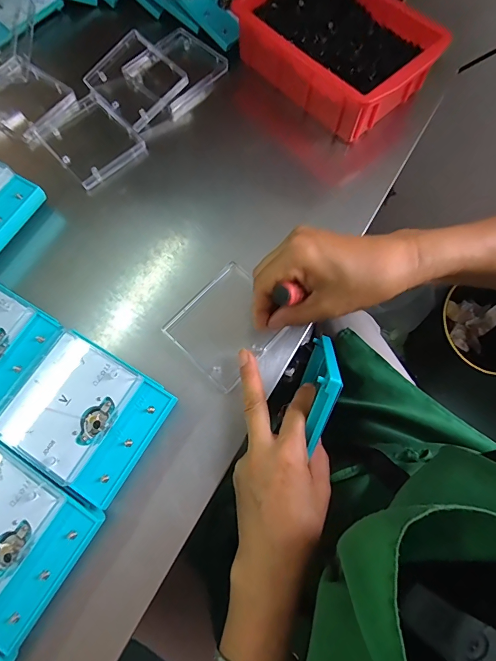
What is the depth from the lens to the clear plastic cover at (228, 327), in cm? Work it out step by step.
Edges: (179, 347), (250, 276)
Real size across the view ≈ 9.4 cm
Size in pixels = √((250 − 179)² + (347 − 276)²) = 100 px
Focal length ≈ 380 px
Depth = focal length × real size ÷ size in pixels = 380 × 9.4 ÷ 100 = 35.7 cm
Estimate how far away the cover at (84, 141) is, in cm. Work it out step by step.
Edges: (61, 111), (117, 172)
Real size across the view ≈ 9.2 cm
Size in pixels = √((117 − 61)² + (172 − 111)²) = 83 px
Depth = focal length × real size ÷ size in pixels = 380 × 9.2 ÷ 83 = 42.1 cm
